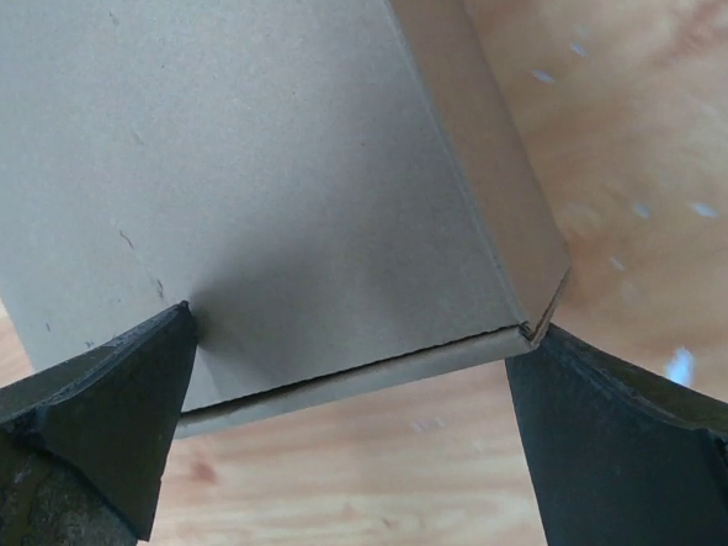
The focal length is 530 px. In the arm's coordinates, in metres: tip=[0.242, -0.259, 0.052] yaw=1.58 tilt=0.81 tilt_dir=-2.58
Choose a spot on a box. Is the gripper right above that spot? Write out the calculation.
Box: pixel (219, 127)
Going straight down, the gripper lands at: (349, 317)
Error right in the image ≈ -0.023 m
Error up in the image ≈ 0.051 m
Image right, in the arm's axes = (cos(yaw), sin(yaw)) = (cos(1.58), sin(1.58)) = (-0.009, 1.000)
Image up, in the arm's axes = (-sin(yaw), cos(yaw)) = (-1.000, -0.009)
Move = error right · image right + error up · image up = -0.023 · (-0.009, 1.000) + 0.051 · (-1.000, -0.009) = (-0.051, -0.023) m
Target = tip + move = (0.242, -0.259) + (-0.051, -0.023) = (0.191, -0.282) m
Length of the move = √((-0.051)² + (-0.023)²) = 0.056 m
Lined up (within 0.02 m)? 0.056 ≥ 0.02, so no
